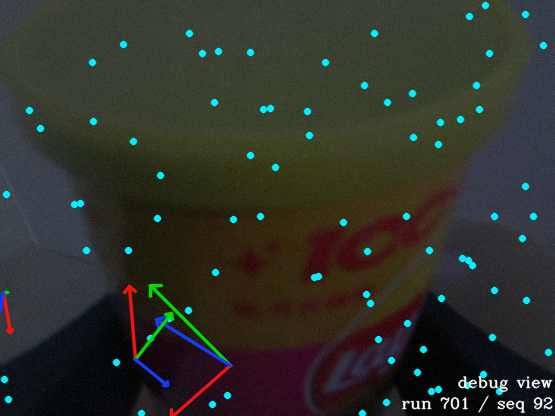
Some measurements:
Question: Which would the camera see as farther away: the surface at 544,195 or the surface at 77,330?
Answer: The surface at 544,195

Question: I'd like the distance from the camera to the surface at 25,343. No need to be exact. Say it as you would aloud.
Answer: Fifty centimetres

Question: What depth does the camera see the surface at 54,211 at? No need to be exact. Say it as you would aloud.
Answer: Sixty-two centimetres

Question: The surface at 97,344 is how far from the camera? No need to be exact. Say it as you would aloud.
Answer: Eight centimetres

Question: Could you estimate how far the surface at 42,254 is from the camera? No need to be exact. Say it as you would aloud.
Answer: Sixty-nine centimetres

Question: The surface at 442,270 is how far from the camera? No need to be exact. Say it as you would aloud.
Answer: Thirty centimetres

